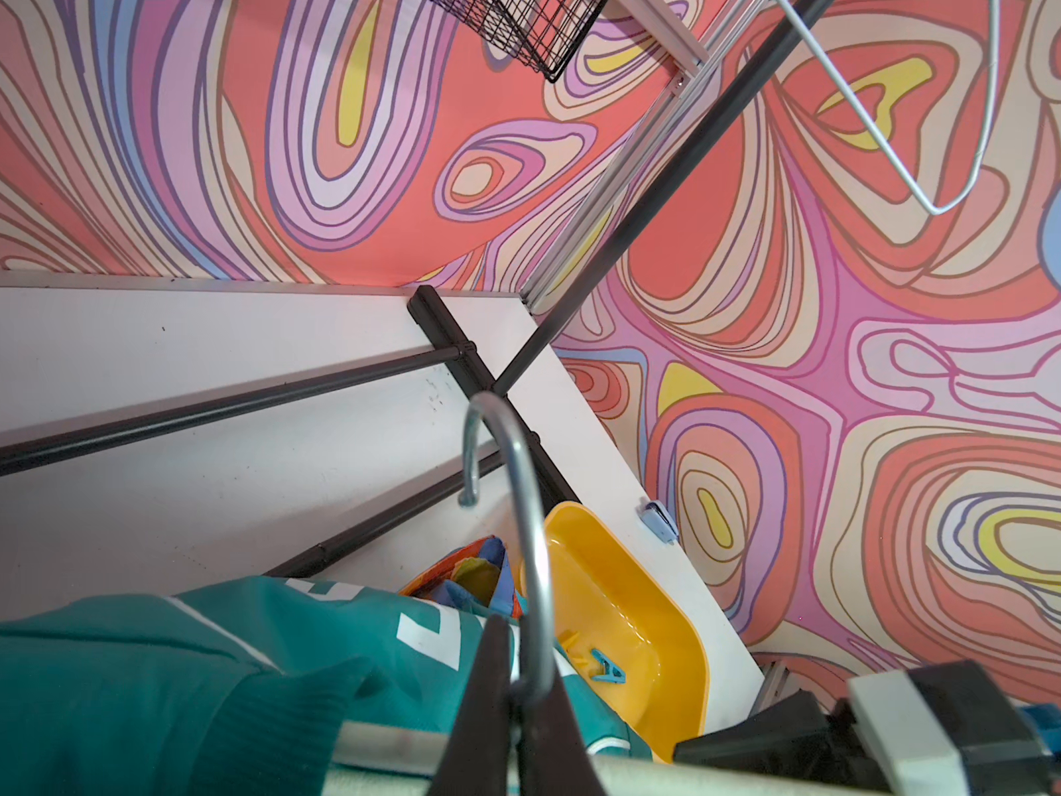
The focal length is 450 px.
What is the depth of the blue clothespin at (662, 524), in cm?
65.6
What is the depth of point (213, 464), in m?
0.400
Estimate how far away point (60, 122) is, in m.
0.365
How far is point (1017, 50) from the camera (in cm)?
46.5
